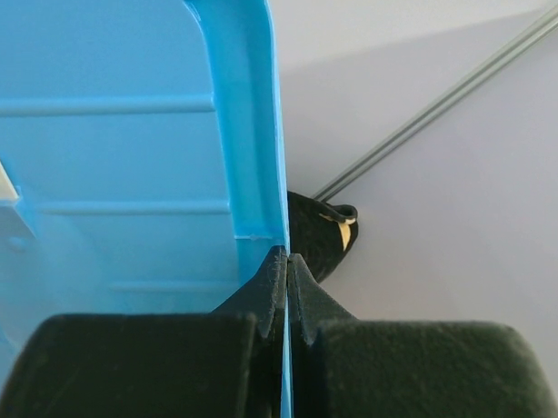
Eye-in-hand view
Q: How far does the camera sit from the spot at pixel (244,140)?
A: Roughly 14.2 centimetres.
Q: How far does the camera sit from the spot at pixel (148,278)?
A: Roughly 17.1 centimetres.
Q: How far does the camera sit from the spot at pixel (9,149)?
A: Roughly 15.3 centimetres.
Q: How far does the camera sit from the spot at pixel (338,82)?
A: Roughly 61.5 centimetres.
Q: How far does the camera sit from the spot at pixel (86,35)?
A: Roughly 13.2 centimetres.
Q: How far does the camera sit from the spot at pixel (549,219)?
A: Roughly 67.1 centimetres.
